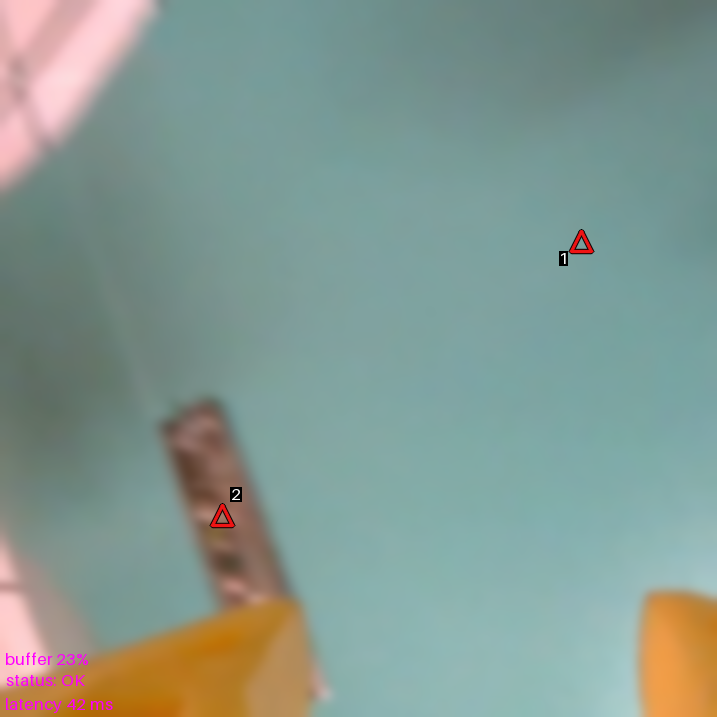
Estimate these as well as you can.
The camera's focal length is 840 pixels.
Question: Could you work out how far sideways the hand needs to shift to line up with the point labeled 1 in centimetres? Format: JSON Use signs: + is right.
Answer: {"right_cm": 2.2}

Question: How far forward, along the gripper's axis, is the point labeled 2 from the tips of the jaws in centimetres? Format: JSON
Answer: {"value_cm": 15.4}

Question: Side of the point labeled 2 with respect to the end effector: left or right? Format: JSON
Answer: {"value": "left"}

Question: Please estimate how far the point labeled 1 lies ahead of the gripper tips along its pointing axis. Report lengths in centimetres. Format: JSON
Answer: {"value_cm": 8.2}

